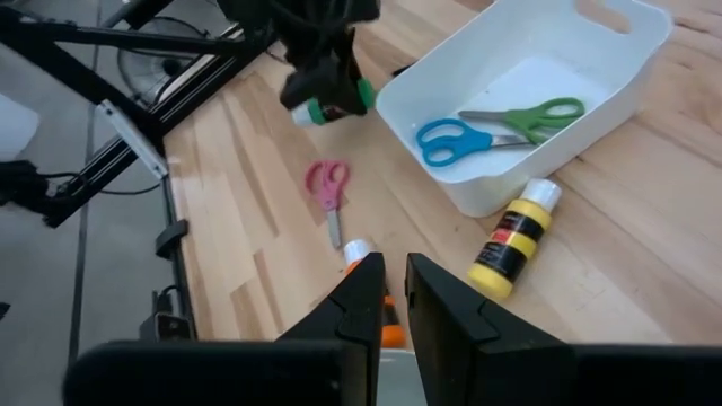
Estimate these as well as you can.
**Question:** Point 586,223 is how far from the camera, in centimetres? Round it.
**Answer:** It's roughly 29 centimetres from the lens.

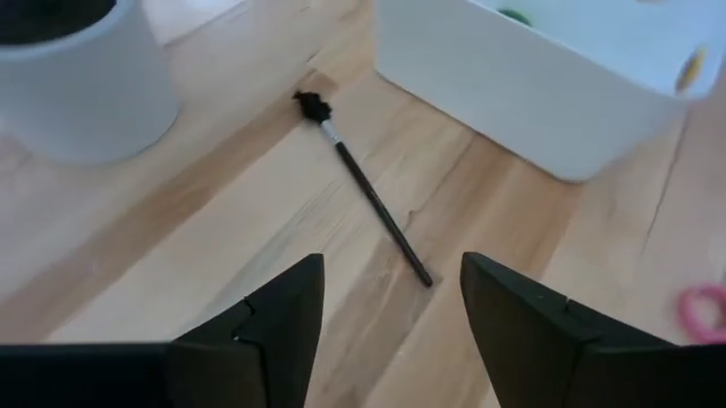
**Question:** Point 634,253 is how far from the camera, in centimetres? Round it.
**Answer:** It's roughly 21 centimetres from the lens.

